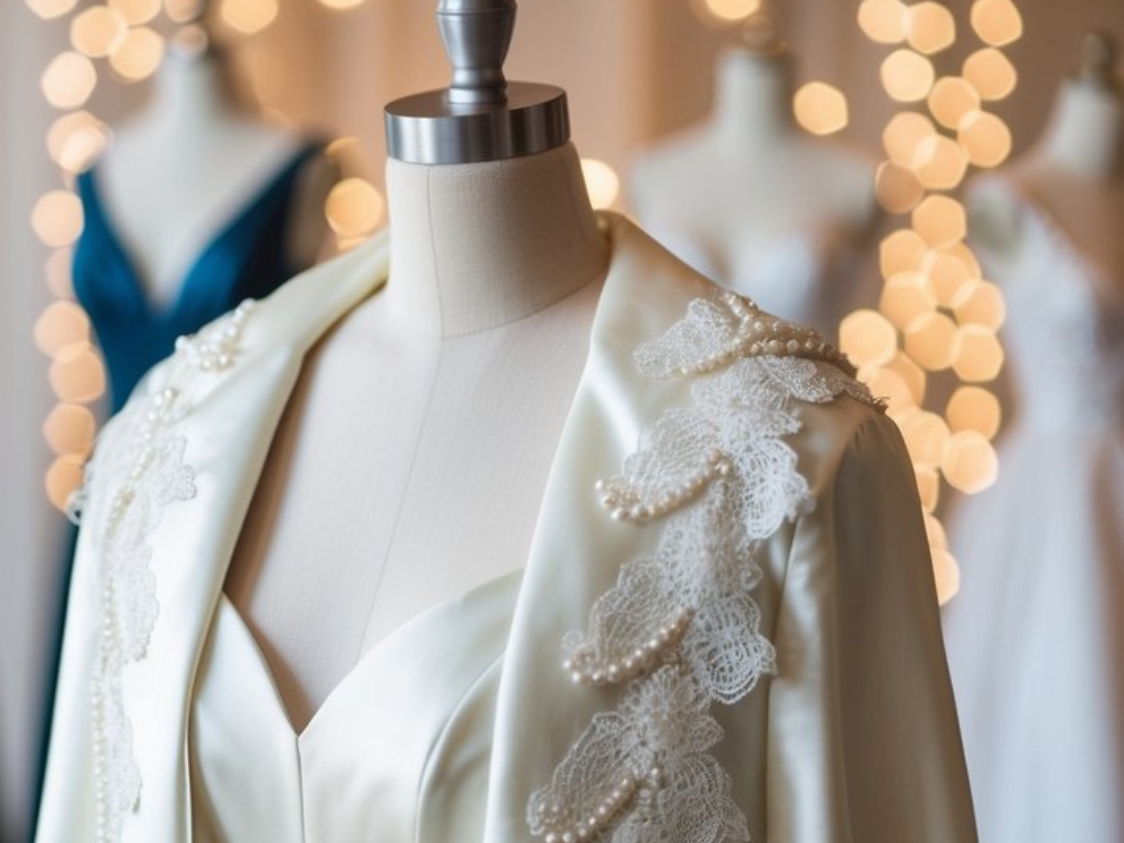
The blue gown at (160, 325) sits 127.8in from the camera.
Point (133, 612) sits 71.5in from the camera.
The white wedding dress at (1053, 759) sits 125.3in from the camera.
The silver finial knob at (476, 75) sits 69.1in from the camera.
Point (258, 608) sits 70.7in from the camera.
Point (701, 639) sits 65.6in from the camera.
